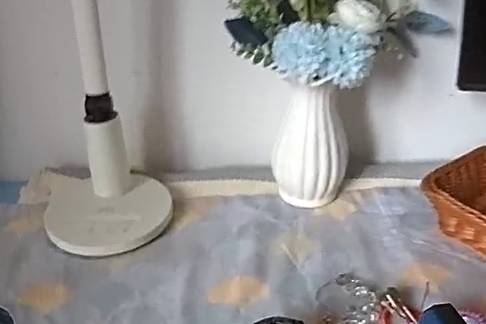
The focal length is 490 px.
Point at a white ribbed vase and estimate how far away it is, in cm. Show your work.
Position in the image: (309, 152)
Edge pixels: (276, 141), (346, 148)
Apparent size = √((346 - 276)² + (148 - 141)²) = 70 px
Real size ≈ 8.3 cm
Distance from the camera = focal length · real size / apparent size = 490 · 8.3 / 70 = 58.1 cm
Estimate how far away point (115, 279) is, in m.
0.481
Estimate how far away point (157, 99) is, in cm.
64.0
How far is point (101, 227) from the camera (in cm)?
54.1
